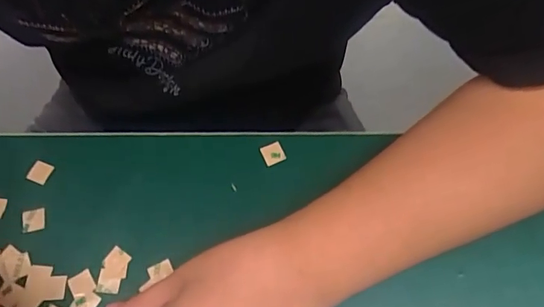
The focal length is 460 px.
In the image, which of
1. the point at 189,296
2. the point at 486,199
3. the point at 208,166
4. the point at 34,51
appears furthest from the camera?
the point at 34,51

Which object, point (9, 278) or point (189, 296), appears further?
point (9, 278)

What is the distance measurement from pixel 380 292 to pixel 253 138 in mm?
141

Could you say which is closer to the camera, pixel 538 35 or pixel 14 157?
pixel 538 35

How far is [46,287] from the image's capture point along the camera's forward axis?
306 mm

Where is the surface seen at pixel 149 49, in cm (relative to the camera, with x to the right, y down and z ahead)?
(-10.1, -8.6, 37.7)

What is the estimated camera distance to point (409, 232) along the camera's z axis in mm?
259

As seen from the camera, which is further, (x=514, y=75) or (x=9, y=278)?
(x=9, y=278)

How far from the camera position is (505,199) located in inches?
10.68

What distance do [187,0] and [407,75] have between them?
33.6 cm

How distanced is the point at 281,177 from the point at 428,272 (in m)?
0.119

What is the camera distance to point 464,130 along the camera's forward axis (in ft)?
0.902

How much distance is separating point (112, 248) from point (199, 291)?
103 mm

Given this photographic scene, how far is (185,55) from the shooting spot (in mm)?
360

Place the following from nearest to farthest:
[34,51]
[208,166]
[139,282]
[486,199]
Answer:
[486,199] < [139,282] < [208,166] < [34,51]

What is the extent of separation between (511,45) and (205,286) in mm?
224

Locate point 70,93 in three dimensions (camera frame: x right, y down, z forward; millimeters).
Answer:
(-243, -73, 550)

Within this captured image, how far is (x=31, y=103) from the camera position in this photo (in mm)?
1505

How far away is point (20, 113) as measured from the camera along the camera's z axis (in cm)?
148.8

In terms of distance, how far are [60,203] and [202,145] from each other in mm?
111

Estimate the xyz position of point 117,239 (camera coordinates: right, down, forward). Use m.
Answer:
(-0.108, 0.060, 0.318)

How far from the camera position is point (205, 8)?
295mm

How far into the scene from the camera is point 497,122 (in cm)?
27.1
